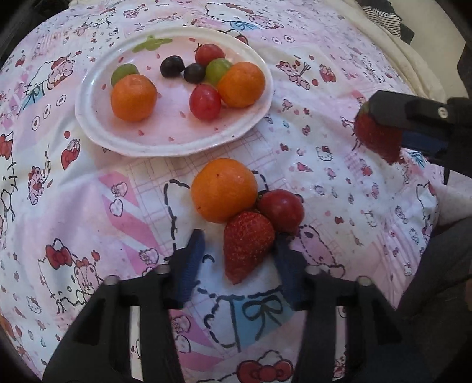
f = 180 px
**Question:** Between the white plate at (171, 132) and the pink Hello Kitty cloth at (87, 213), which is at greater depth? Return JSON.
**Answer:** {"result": "white plate"}

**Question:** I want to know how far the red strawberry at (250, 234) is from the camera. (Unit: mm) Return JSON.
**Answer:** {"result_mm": 99}

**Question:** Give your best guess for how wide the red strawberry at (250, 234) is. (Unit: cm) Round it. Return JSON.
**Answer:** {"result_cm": 4}

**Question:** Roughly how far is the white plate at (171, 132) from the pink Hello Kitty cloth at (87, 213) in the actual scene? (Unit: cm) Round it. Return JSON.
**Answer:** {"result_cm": 9}

